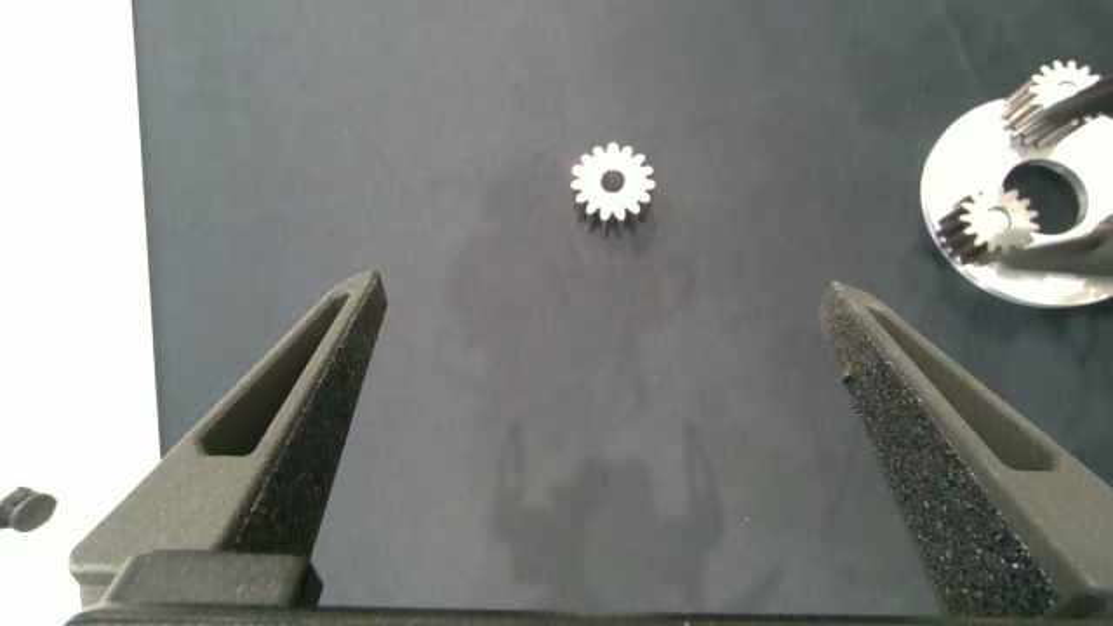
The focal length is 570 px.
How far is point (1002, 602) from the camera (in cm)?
7.3
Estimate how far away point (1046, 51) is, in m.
0.382
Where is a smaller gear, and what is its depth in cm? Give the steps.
Location: (986, 226)
Edge pixels: (975, 196), (998, 254)
Size in pixels = √((998 − 975)² + (254 − 196)²) = 62 px
Real size ≈ 3.9 cm
Distance = focal length × real size ÷ size in pixels = 570 × 3.9 ÷ 62 = 35.9 cm
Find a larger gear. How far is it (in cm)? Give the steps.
Location: (613, 183)
Edge pixels: (577, 193), (652, 171)
Size in pixels = √((652 − 577)² + (193 − 171)²) = 78 px
Real size ≈ 4.8 cm
Distance = focal length × real size ÷ size in pixels = 570 × 4.8 ÷ 78 = 35.1 cm
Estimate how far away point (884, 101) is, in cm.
38.3
